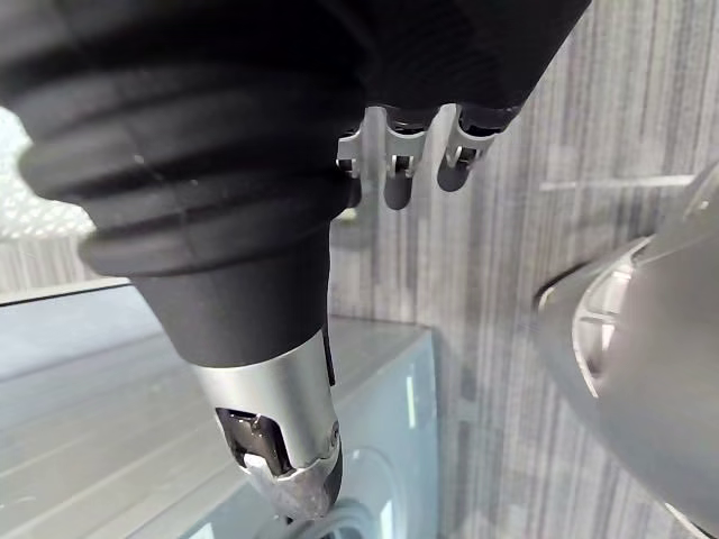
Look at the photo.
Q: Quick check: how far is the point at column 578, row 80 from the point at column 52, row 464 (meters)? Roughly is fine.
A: 0.80
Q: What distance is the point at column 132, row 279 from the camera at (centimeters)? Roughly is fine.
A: 6
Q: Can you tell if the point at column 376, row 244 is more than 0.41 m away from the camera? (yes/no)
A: yes
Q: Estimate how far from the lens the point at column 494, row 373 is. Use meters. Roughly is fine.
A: 0.65
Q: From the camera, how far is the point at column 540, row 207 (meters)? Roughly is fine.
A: 0.56
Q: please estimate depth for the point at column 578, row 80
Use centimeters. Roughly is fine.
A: 51
